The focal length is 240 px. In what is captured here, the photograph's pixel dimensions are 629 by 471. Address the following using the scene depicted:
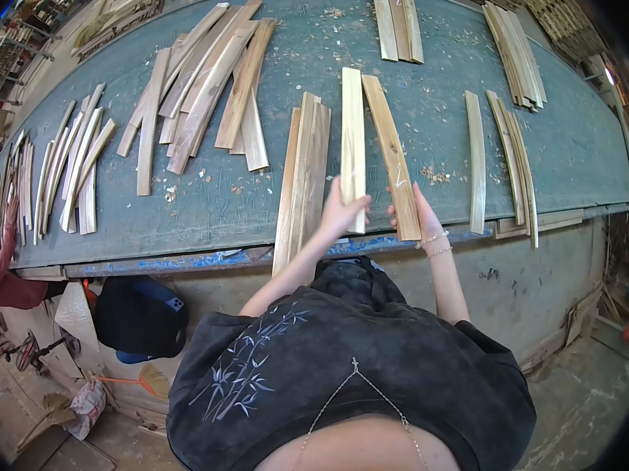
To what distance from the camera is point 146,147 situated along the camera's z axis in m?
0.478

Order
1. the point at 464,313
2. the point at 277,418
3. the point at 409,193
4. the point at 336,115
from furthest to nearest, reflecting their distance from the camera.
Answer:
the point at 336,115, the point at 409,193, the point at 464,313, the point at 277,418

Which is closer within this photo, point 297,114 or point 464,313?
point 464,313

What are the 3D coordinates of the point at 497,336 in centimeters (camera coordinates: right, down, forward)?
(144.4, 77.4, 135.8)

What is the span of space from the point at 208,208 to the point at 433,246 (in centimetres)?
47.9

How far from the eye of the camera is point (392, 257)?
1.341m

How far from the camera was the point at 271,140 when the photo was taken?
52.2cm

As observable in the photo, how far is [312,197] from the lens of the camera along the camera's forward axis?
1.557 ft

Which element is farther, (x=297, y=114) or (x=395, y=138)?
(x=297, y=114)

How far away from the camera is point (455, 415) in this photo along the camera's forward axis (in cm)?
11.9

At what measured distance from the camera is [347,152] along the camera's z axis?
0.435 metres

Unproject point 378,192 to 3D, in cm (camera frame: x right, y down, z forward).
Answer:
(14.3, -9.6, 52.5)

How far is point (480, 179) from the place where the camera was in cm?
49.4

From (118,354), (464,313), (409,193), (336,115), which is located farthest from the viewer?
(118,354)

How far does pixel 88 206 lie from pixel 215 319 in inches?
24.19

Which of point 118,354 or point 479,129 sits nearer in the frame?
point 479,129

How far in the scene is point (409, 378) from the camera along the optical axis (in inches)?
6.39

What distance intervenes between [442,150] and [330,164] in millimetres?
300

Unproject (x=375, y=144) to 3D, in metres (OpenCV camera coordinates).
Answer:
(0.144, -0.214, 0.526)

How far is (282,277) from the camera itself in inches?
14.91

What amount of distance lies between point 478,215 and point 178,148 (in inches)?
28.92

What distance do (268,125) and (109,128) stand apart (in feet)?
1.624

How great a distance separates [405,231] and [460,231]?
11.60 inches
